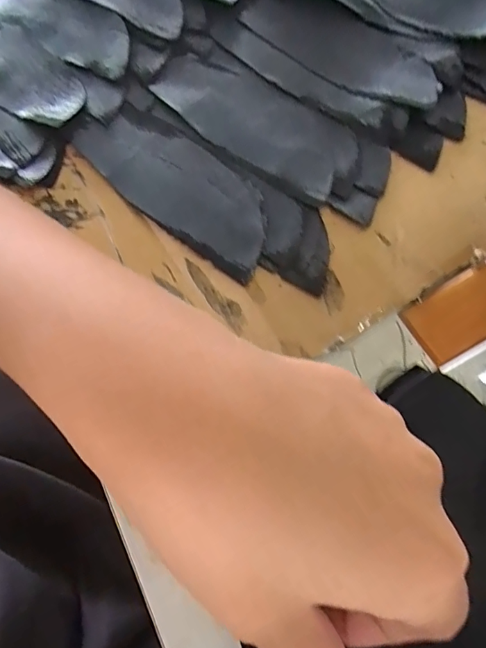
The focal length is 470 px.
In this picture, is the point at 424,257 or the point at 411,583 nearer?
the point at 411,583

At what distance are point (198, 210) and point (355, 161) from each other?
87 mm

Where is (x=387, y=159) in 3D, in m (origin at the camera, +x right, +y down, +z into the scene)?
(0.076, -0.087, 0.247)

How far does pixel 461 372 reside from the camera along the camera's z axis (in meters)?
0.199

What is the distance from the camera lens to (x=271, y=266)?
0.732 feet

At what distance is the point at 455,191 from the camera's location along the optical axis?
0.238 meters

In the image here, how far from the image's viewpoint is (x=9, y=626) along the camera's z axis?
0.912 feet

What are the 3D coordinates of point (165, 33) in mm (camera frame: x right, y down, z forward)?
(-47, -177, 285)

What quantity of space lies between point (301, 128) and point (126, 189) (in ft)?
0.328

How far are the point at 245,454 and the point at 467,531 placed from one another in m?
0.105

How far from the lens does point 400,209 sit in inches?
9.21

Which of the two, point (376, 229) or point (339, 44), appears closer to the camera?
point (376, 229)

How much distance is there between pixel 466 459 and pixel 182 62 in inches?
10.28

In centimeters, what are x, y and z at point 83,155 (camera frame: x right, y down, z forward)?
(-8.7, -9.2, 25.6)

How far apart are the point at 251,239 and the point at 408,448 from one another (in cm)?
13.4

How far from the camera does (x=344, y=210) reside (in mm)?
231

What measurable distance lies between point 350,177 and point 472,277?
0.078 m

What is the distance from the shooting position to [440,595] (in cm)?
10.4

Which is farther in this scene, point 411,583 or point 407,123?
point 407,123

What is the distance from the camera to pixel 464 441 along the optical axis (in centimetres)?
17.3

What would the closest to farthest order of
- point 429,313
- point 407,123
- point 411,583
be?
1. point 411,583
2. point 429,313
3. point 407,123

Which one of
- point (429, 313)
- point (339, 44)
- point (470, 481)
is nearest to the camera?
point (470, 481)

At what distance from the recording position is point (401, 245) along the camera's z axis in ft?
0.748
